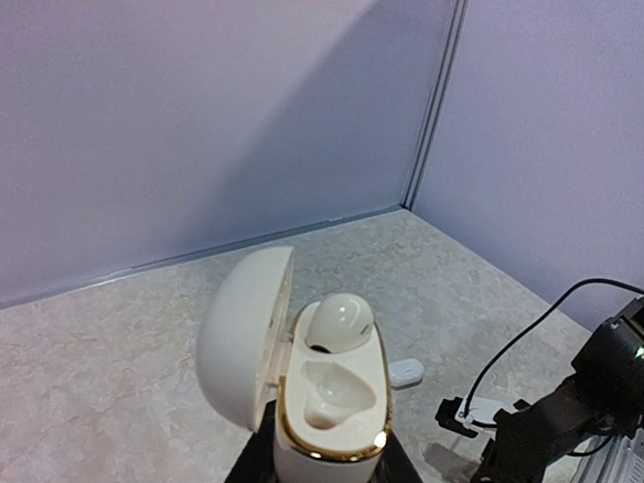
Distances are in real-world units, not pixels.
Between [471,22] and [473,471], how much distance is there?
0.98m

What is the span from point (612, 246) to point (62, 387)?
41.13 inches

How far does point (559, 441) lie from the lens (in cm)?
21.7

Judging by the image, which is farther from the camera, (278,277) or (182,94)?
(182,94)

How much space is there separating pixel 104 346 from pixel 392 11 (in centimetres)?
83.9

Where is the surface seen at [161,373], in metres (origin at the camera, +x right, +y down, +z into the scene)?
(-0.215, 0.177, 0.452)

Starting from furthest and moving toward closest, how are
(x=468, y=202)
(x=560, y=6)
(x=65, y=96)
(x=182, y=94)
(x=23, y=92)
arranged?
(x=468, y=202)
(x=560, y=6)
(x=182, y=94)
(x=65, y=96)
(x=23, y=92)

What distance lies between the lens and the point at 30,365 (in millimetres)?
393

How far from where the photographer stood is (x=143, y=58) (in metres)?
0.47

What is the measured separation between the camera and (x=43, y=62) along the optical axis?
0.37m

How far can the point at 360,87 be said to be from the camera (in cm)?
77.0

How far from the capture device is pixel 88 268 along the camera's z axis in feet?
1.88

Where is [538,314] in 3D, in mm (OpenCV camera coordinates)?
(472, 160, 717)

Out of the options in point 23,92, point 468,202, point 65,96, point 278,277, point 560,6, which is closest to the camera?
point 278,277

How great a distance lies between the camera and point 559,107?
27.70 inches

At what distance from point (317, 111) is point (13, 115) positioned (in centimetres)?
55.5

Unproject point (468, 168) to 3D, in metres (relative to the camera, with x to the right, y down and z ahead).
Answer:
(0.389, -0.195, 0.939)

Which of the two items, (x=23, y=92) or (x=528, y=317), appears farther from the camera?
(x=528, y=317)

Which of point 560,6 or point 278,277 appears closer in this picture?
point 278,277

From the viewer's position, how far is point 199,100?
565 mm

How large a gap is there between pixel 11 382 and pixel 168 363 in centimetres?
23.4

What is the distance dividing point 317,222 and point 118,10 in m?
0.62

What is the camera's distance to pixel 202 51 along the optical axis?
1.710ft
